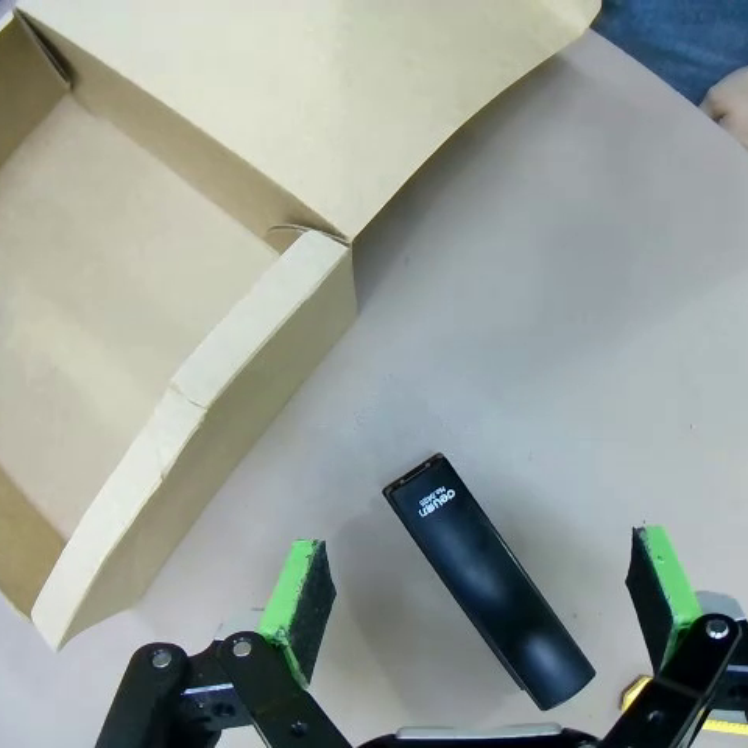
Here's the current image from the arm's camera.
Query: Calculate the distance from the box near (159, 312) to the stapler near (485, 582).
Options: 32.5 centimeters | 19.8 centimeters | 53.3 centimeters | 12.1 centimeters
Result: 19.8 centimeters
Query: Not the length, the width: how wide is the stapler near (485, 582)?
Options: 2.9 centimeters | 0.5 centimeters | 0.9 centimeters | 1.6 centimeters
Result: 2.9 centimeters
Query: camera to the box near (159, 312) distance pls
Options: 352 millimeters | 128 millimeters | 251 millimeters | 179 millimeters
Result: 251 millimeters
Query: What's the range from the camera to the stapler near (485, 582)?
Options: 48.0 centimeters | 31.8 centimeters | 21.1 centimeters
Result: 21.1 centimeters
